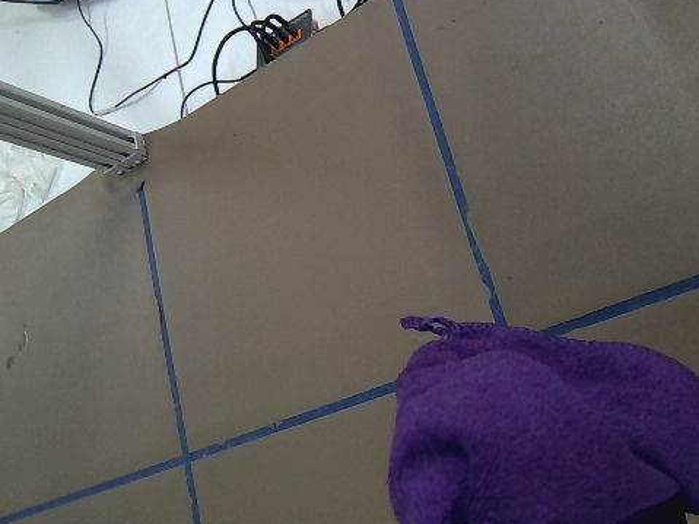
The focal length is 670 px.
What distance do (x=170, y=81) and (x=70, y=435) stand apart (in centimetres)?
52.2

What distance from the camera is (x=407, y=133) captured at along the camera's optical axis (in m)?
0.673

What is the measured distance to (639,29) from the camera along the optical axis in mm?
565

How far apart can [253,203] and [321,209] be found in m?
0.095

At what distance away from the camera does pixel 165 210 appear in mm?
842

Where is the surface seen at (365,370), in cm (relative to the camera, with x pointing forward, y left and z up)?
(66.4, -1.6, -10.5)

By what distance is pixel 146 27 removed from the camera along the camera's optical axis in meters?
1.073

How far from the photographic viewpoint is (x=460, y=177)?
637 millimetres

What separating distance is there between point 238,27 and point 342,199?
405 mm

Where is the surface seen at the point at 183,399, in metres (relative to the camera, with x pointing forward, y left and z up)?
(0.785, 0.189, -0.156)

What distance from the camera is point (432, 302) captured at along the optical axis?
2.084 feet

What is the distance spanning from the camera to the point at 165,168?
853 millimetres

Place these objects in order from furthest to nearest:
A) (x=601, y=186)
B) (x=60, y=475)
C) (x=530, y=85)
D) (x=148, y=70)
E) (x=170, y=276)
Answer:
1. (x=148, y=70)
2. (x=60, y=475)
3. (x=170, y=276)
4. (x=530, y=85)
5. (x=601, y=186)

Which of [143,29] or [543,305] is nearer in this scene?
[543,305]

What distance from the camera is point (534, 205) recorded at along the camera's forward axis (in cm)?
59.5

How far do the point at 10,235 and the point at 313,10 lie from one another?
21.62 inches

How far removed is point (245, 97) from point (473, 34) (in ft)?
0.940

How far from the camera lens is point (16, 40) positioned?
49.99 inches

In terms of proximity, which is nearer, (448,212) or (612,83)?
(612,83)

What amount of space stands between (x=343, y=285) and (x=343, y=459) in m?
0.169

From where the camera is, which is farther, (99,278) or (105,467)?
(99,278)

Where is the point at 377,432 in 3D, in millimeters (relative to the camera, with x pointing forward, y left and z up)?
(649, -27, -162)

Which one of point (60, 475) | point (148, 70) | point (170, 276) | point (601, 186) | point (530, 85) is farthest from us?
point (148, 70)
